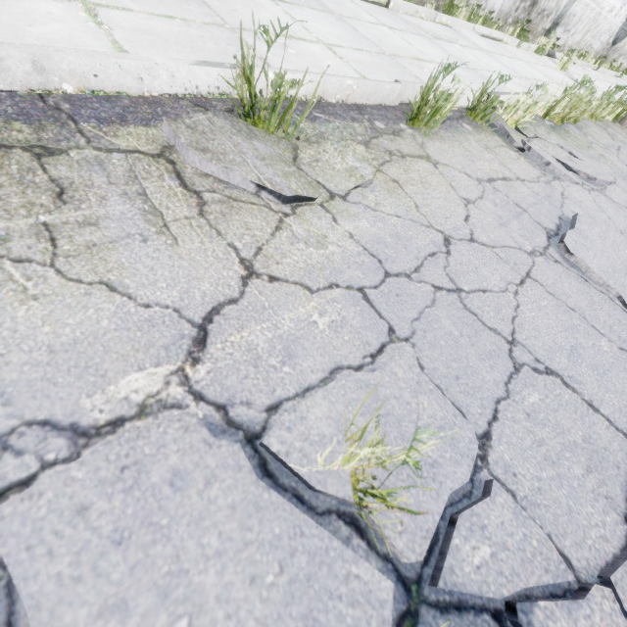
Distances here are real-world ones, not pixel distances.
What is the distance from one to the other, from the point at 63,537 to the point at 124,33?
255 cm

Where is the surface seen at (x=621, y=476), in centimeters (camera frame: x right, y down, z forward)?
(114, 61, 116)

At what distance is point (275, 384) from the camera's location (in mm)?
941

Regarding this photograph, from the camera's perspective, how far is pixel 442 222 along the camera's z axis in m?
1.81

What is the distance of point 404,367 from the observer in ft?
3.55

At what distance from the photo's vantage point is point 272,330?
1044 mm

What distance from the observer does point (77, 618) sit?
55 cm

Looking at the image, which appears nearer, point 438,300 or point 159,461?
point 159,461

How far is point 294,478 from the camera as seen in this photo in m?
0.81

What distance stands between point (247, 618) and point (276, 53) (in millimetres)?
3267

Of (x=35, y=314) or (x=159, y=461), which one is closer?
(x=159, y=461)

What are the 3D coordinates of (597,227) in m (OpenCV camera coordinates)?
(2.11, -0.64, 2.33)

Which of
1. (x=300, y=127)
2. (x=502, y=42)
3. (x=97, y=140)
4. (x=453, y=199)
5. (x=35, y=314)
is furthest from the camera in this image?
(x=502, y=42)

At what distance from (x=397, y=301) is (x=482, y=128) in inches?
113

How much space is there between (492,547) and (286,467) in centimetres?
59

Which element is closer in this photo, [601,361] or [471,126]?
[601,361]

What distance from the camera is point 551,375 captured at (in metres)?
1.36

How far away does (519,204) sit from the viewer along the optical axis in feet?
7.63

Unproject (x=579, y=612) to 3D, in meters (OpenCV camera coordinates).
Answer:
(0.69, 0.78, 0.81)

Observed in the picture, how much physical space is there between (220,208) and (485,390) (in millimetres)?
1270

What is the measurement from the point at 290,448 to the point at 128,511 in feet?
1.21

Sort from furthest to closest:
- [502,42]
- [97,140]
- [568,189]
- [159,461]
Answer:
[502,42] → [568,189] → [97,140] → [159,461]

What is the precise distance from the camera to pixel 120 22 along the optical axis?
1947mm
